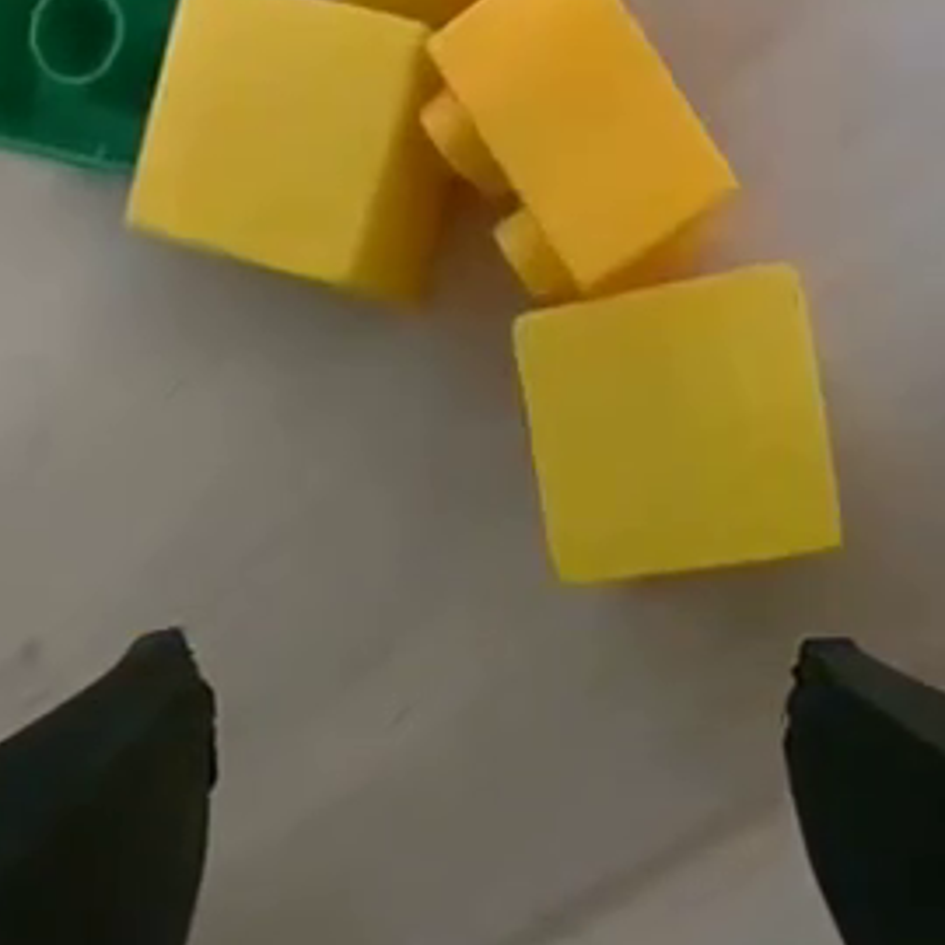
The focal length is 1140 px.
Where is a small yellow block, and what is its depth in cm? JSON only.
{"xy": [677, 411], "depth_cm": 11.7}
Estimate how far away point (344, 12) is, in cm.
12.3
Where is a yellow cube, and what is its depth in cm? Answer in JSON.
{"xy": [288, 166], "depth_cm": 12.5}
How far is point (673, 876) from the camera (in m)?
0.152
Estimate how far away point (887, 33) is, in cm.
13.7
